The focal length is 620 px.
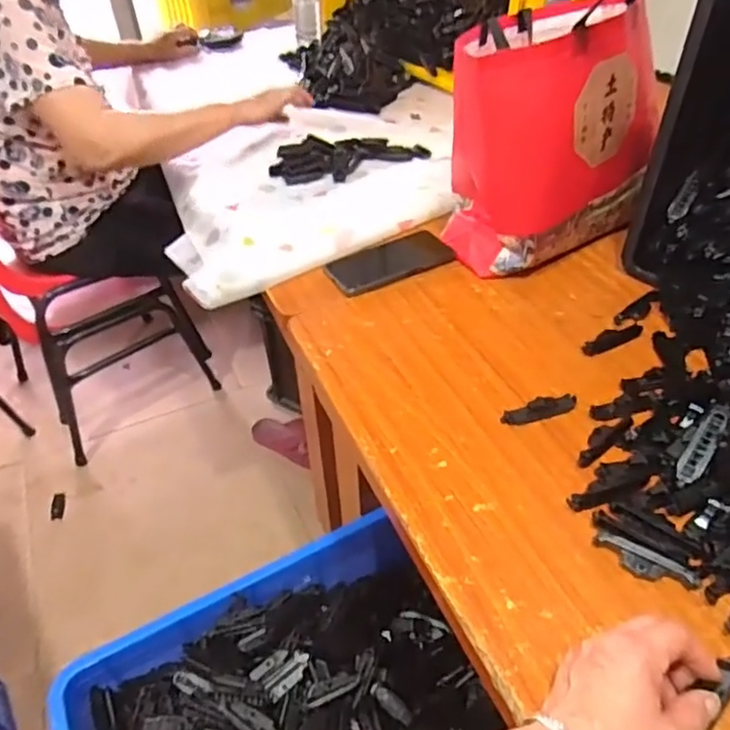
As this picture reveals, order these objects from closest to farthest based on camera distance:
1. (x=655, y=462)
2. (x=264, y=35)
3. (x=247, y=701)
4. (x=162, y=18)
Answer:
(x=655, y=462) → (x=247, y=701) → (x=264, y=35) → (x=162, y=18)

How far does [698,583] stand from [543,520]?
0.411 ft

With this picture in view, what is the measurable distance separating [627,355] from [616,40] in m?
0.347

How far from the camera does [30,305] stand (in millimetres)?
1138

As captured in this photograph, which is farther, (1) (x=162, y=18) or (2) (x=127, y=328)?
(1) (x=162, y=18)

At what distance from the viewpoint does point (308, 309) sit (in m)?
0.757

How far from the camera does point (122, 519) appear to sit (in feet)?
4.009

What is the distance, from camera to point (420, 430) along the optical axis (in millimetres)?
625

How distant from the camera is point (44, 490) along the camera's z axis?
1274 millimetres

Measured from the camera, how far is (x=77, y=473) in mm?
1308

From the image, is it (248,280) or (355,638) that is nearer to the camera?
(248,280)

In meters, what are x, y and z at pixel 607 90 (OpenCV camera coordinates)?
(0.276, -0.313, 0.704)

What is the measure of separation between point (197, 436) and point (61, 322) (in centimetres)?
36.9

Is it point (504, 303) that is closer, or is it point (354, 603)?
point (504, 303)

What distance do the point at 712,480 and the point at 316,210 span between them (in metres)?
0.618

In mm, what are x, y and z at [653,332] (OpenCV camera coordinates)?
(330, -37, 710)

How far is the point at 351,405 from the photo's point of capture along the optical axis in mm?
648

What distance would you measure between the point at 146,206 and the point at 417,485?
33.13 inches

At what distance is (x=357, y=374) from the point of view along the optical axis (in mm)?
679

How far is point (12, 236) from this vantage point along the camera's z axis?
1.105 metres

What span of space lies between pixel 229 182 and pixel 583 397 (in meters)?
0.645

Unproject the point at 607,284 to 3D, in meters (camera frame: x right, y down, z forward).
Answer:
(0.302, -0.100, 0.774)

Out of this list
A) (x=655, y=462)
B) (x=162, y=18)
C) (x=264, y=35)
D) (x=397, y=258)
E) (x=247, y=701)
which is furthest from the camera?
(x=162, y=18)
